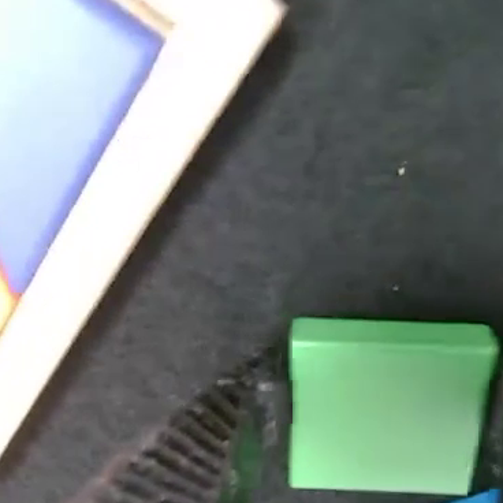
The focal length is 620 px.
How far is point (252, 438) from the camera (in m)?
0.108
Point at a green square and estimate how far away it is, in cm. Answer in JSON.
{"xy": [388, 394], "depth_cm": 11.1}
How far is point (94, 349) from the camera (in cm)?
11.9
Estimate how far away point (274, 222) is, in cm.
10.5
